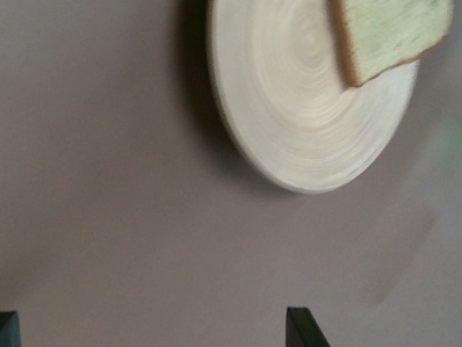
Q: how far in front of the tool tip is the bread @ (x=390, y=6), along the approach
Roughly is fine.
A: 33 cm
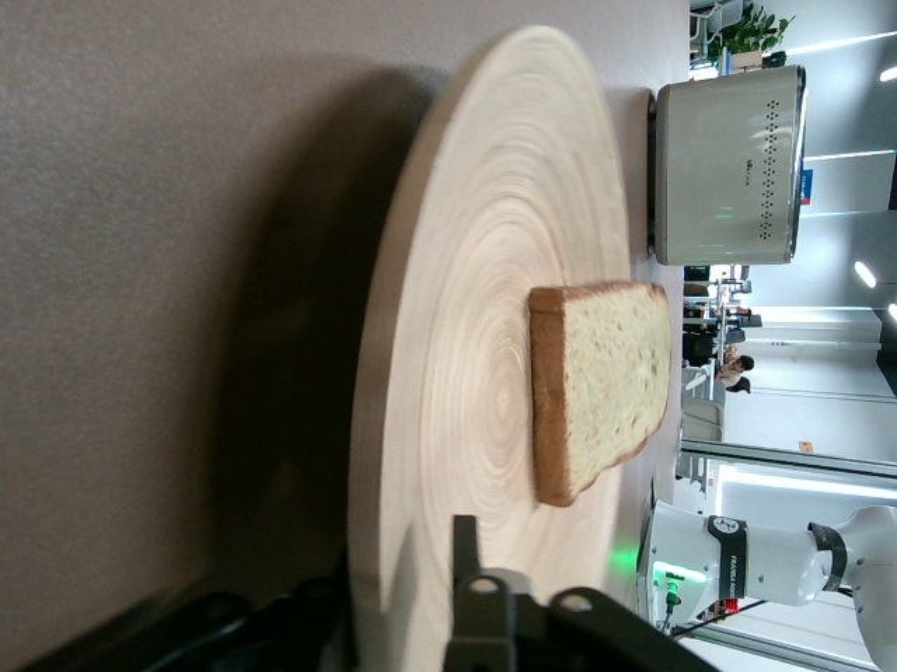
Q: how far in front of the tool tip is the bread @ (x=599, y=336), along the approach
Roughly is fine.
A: 14 cm
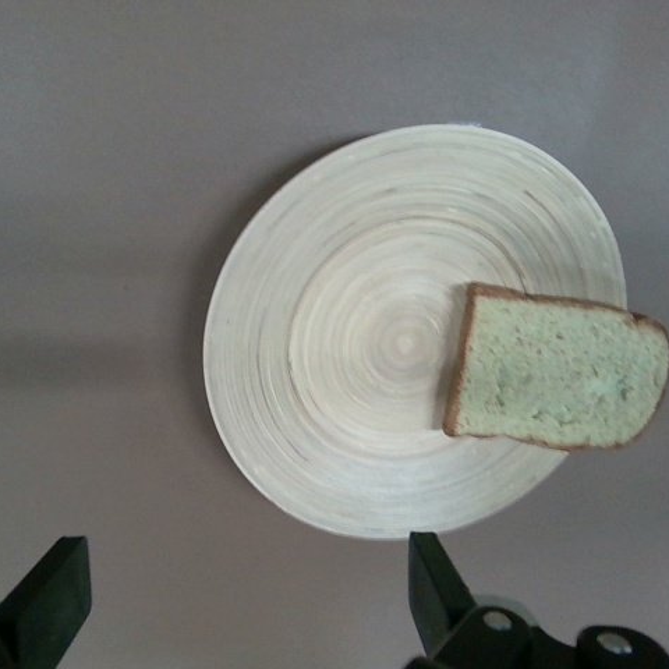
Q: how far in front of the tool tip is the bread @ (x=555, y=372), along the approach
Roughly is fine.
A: 22 cm
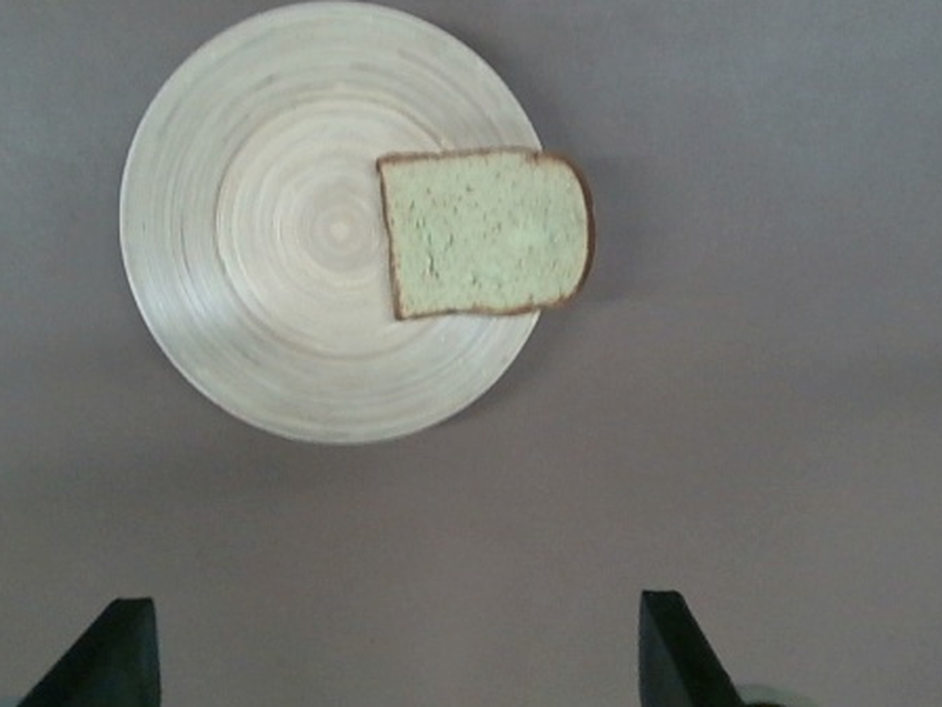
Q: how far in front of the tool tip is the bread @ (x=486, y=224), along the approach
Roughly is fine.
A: 38 cm
